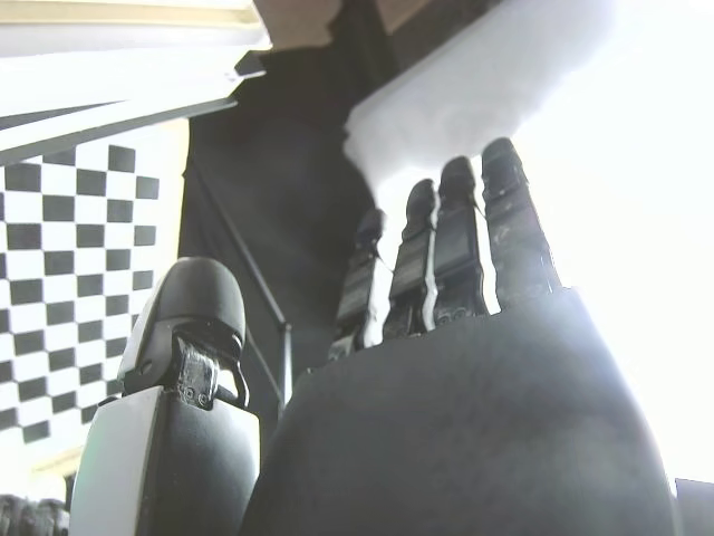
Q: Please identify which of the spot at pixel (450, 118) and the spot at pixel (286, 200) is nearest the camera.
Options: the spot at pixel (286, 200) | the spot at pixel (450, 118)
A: the spot at pixel (450, 118)
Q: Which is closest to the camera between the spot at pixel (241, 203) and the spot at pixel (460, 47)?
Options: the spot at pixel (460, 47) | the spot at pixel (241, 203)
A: the spot at pixel (460, 47)
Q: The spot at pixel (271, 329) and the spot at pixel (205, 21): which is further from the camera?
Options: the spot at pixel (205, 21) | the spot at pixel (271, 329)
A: the spot at pixel (271, 329)
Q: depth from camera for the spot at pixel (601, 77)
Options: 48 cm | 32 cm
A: 48 cm
